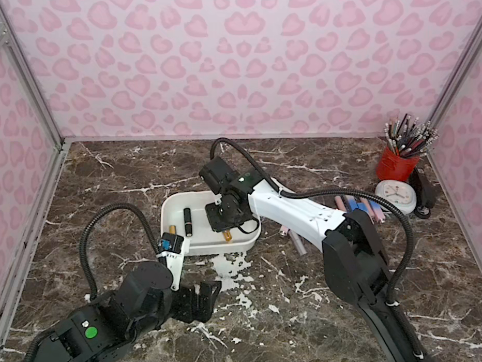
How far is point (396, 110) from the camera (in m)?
1.21
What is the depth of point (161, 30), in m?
1.00
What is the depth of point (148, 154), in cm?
120.7
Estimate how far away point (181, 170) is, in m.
1.16
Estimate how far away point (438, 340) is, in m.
0.84
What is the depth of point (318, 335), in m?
0.85
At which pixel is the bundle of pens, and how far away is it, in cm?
(406, 137), 104.9 cm
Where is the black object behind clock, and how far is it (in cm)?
(426, 191), 104.2 cm
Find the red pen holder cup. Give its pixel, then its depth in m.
(390, 166), 1.061 m
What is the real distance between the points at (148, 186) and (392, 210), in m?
0.73
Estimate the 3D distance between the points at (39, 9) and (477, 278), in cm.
125.5
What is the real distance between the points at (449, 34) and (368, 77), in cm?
21.8
